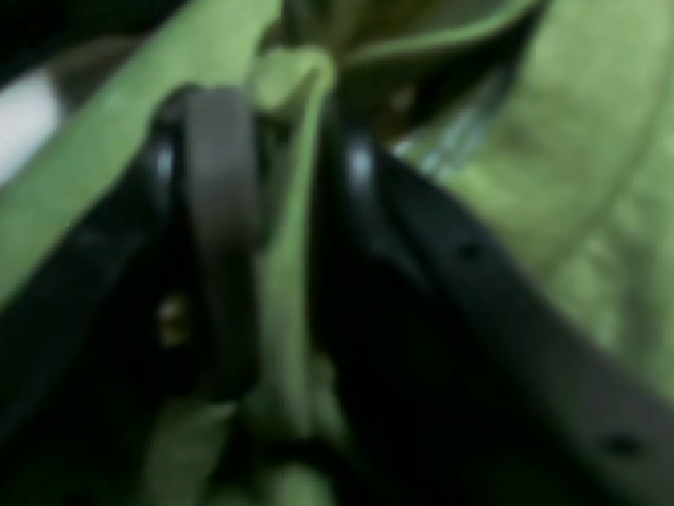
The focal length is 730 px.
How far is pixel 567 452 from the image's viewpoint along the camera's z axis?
5.8 centimetres

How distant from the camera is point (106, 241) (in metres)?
0.082

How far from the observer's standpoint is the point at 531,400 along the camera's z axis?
2.47 inches

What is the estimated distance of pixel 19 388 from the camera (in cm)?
6.3
